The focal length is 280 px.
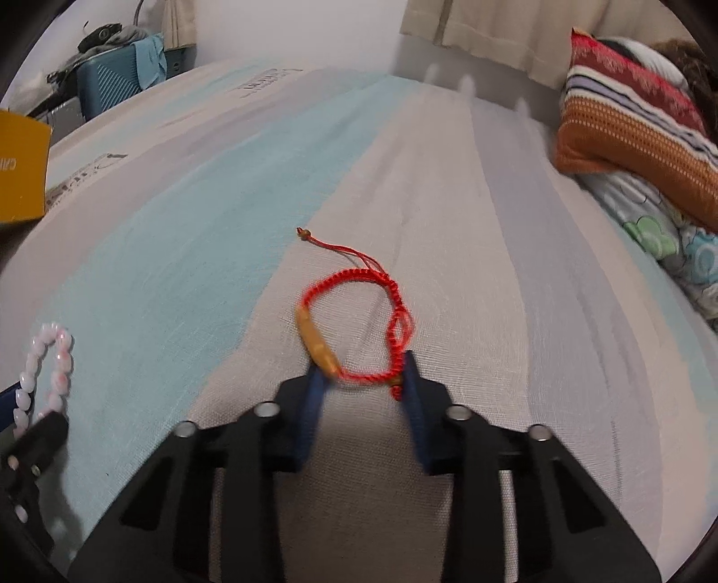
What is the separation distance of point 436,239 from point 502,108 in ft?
2.48

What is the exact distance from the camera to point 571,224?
279 millimetres

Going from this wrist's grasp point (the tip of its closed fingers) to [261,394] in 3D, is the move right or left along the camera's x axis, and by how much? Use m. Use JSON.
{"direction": "left", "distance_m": 0.041}

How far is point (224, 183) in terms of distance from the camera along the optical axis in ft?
0.64

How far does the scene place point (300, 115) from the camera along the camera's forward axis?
1.148 ft

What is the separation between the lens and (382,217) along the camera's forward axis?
0.19 metres

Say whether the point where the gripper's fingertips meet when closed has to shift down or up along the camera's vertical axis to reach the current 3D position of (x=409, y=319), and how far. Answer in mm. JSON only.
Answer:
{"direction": "up", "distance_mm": 23}

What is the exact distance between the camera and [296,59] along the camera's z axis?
0.64 m

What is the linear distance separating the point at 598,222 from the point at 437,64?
27.19 inches

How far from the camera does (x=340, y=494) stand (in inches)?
2.96

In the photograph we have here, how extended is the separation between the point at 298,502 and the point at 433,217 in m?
0.20

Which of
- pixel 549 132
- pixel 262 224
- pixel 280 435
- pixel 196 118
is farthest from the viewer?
pixel 549 132

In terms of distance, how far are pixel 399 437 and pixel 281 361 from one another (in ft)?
0.18

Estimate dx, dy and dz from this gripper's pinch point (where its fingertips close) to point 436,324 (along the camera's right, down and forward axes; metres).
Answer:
(0.033, -0.021, 0.003)

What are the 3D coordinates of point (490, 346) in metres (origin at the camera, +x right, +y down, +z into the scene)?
(0.063, 0.027, 0.129)

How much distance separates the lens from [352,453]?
8.6cm

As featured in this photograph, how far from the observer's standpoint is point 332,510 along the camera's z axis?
0.07 meters

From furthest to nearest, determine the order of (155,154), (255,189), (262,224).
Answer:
1. (155,154)
2. (255,189)
3. (262,224)

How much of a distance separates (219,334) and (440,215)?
178 mm

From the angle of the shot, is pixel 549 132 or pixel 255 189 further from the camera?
pixel 549 132

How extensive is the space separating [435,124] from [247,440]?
0.50 metres

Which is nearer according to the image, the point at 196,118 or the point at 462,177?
the point at 462,177

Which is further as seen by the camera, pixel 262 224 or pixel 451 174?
pixel 451 174

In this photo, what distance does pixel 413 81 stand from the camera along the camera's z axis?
63.2 centimetres

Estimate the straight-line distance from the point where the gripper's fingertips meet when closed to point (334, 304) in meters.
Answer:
0.04

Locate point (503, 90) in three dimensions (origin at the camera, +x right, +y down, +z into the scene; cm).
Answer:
(43.9, -64.9, 63.0)

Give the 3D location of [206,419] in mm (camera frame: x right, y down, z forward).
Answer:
(-60, 47, 83)
